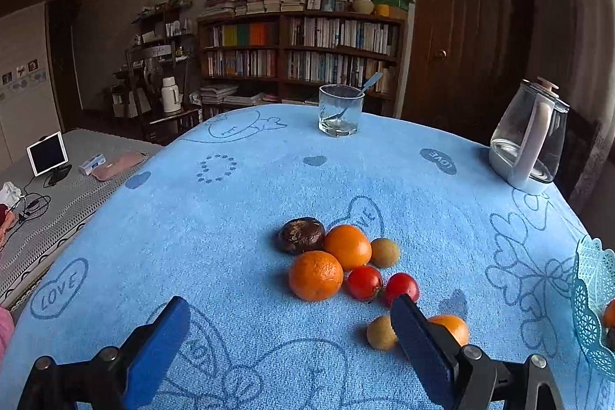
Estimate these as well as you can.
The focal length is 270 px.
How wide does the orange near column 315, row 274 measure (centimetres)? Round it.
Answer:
roughly 4 centimetres
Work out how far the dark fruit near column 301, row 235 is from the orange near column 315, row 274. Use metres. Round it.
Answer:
roughly 0.05 metres
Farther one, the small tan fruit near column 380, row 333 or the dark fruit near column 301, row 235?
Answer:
the dark fruit
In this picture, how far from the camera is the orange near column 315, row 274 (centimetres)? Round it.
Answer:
roughly 18 centimetres
